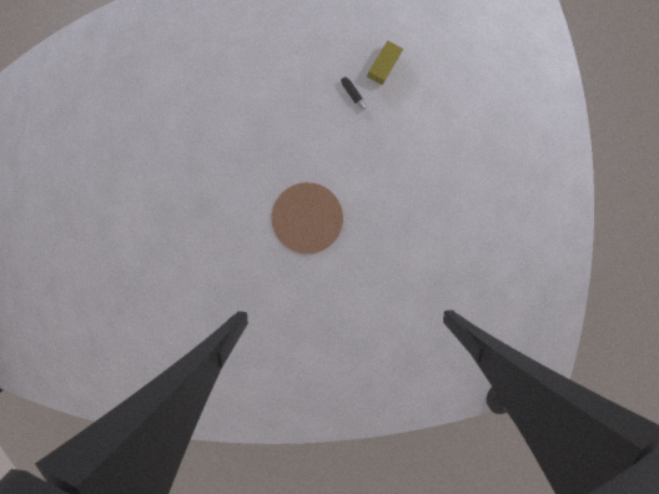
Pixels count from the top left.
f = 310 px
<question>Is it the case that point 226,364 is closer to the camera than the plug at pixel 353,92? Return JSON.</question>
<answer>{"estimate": false}</answer>
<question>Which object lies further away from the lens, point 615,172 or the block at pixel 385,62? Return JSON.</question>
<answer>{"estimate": "point 615,172"}</answer>
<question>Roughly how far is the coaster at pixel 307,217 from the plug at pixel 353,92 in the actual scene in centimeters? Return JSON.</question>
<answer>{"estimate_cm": 18.0}</answer>
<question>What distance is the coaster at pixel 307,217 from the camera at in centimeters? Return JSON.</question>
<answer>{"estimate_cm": 41.3}</answer>
